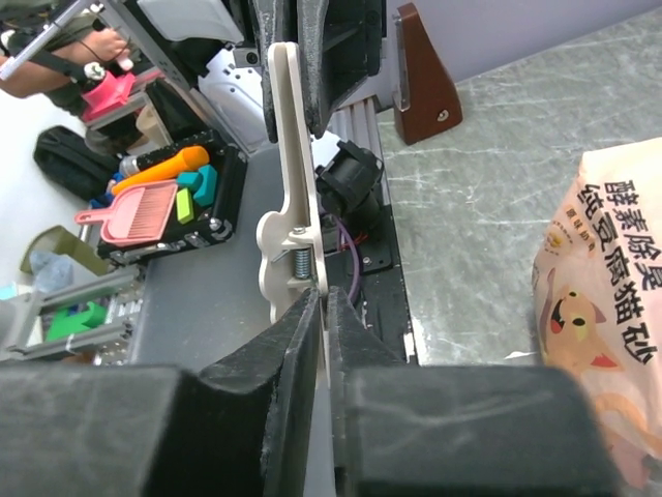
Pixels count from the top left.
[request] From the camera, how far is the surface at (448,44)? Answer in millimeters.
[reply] Maybe 728 millimeters.
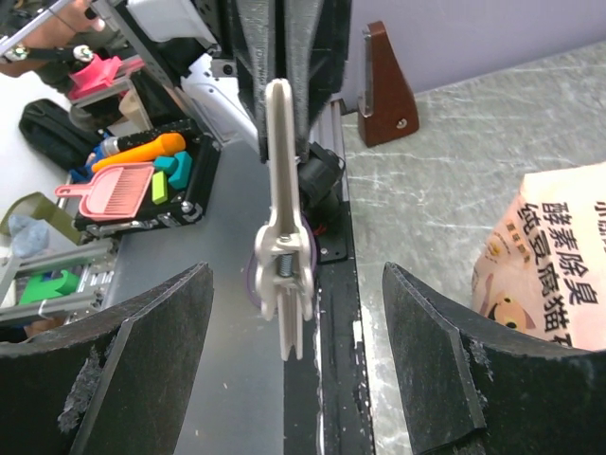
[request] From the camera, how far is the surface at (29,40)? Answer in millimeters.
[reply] Maybe 1100 millimeters.
